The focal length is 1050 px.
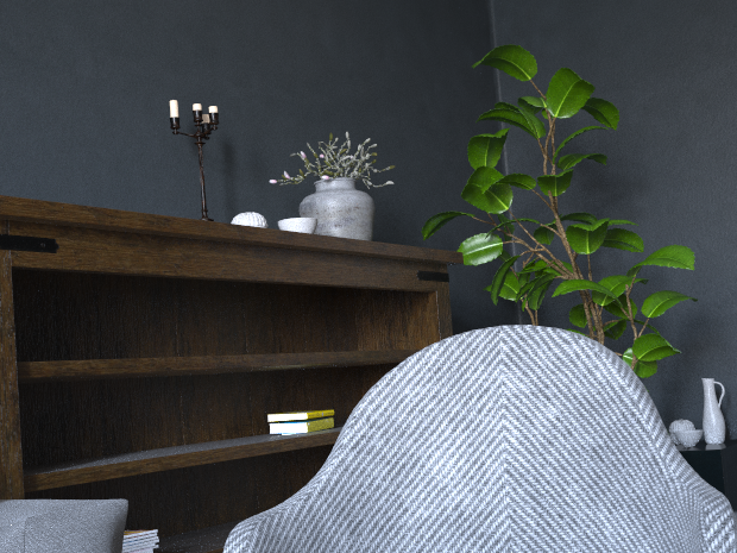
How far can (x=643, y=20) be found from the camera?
468 centimetres

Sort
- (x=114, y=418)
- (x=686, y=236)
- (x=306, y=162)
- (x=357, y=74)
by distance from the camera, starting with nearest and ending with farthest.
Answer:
(x=114, y=418) → (x=306, y=162) → (x=357, y=74) → (x=686, y=236)

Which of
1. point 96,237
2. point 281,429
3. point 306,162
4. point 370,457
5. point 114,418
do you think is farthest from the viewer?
point 306,162

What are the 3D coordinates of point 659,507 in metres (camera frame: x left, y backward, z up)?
(-0.38, -1.34, -0.30)

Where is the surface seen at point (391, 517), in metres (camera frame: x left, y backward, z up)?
(-0.03, -1.52, -0.35)

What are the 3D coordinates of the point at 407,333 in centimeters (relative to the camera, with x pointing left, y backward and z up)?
(-14, -367, -20)

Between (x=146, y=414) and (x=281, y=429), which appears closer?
(x=146, y=414)

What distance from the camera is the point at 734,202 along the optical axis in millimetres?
4414

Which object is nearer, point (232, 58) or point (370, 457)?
point (370, 457)

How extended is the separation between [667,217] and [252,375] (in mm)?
2179

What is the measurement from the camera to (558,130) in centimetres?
490

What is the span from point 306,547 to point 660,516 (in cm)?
48

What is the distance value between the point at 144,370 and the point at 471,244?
1.70m

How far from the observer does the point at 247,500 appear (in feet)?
10.6

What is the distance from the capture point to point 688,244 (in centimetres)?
452

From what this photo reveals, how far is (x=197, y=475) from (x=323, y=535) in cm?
166

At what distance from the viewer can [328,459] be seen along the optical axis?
153 cm

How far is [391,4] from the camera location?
437 centimetres

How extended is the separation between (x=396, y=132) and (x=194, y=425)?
5.53 ft

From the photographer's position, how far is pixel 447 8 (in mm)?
4768

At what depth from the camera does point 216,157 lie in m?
3.37

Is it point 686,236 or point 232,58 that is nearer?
point 232,58

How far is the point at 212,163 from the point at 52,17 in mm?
662
